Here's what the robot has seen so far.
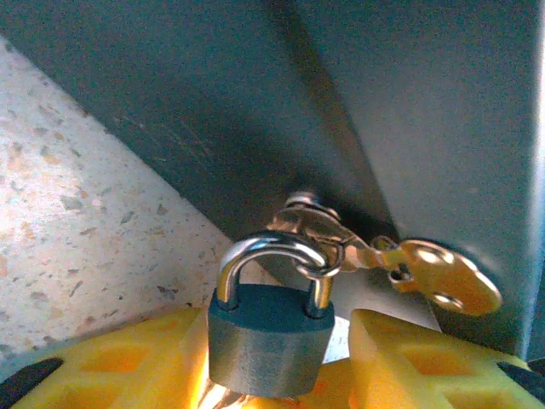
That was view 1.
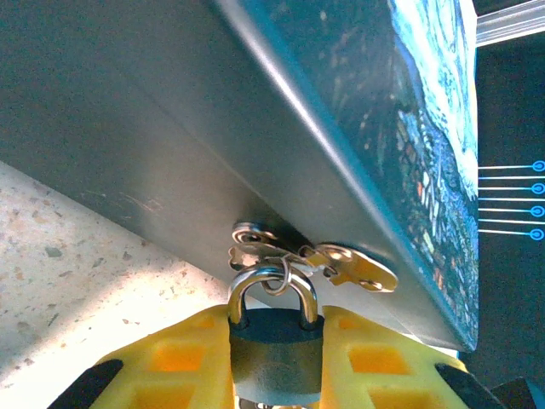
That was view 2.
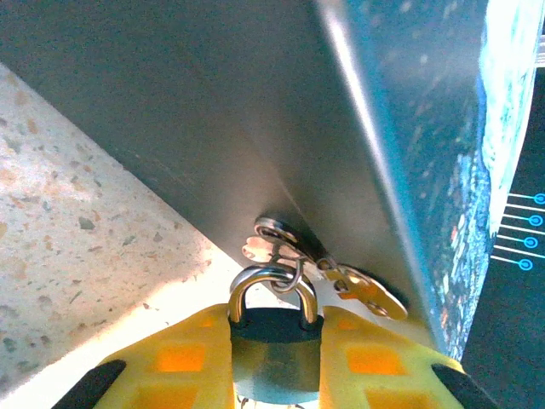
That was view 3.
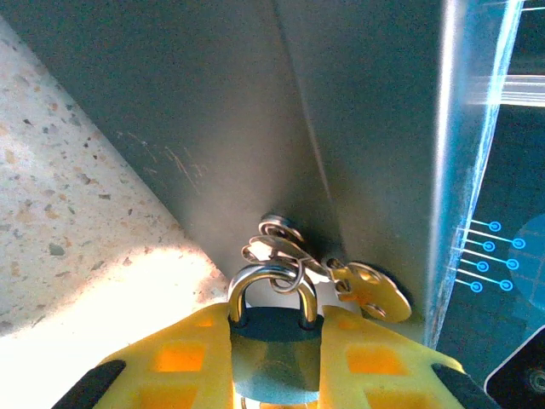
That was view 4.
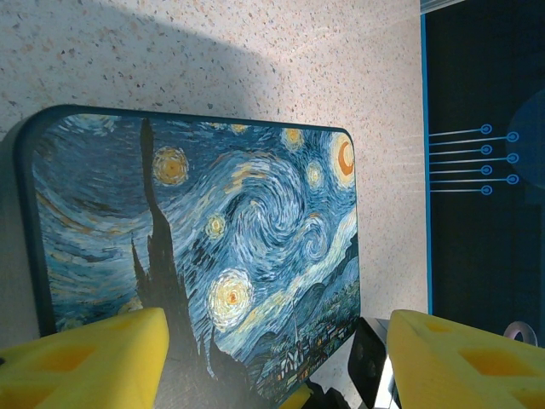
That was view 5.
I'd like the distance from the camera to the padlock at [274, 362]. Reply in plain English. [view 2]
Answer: In camera coordinates, the padlock at [274, 362] has a depth of 3.1 inches.
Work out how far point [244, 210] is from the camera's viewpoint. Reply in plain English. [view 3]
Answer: The distance from the camera to point [244, 210] is 2.8 inches.
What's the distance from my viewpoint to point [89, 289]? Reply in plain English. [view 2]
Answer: Looking through the camera, point [89, 289] is about 3.9 inches away.
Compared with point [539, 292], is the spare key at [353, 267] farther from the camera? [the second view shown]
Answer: Nope.
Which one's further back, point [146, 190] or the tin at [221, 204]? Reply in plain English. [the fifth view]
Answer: Given point [146, 190] and the tin at [221, 204], the farther one from the lens is the tin at [221, 204].
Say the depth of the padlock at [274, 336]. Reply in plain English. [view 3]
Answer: From the lens, the padlock at [274, 336] is about 2.9 inches away.
